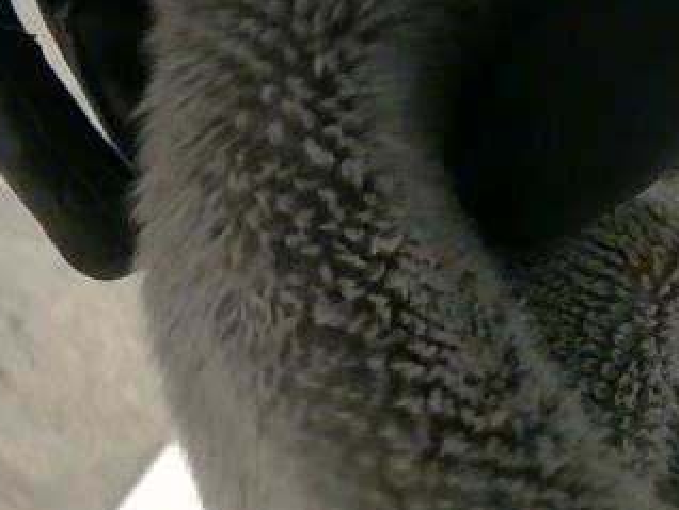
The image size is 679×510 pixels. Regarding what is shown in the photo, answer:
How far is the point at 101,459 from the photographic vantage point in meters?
0.680

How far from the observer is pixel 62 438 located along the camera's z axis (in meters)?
0.662

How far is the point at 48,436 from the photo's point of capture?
2.148 feet

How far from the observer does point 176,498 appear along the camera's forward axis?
631 millimetres

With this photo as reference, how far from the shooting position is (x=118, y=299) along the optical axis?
27.90 inches
